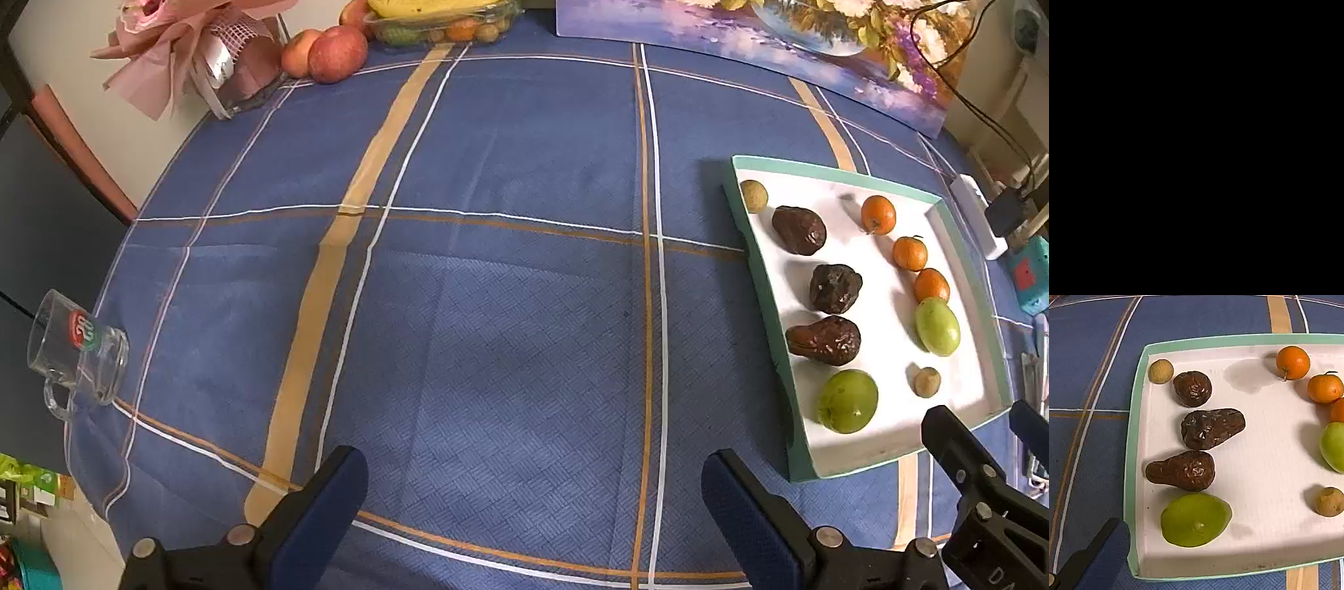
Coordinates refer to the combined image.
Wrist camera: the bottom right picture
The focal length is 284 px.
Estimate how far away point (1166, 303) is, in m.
0.37
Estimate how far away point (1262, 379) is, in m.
0.29
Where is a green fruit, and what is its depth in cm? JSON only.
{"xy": [1195, 519], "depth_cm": 18.9}
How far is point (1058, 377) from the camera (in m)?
0.30
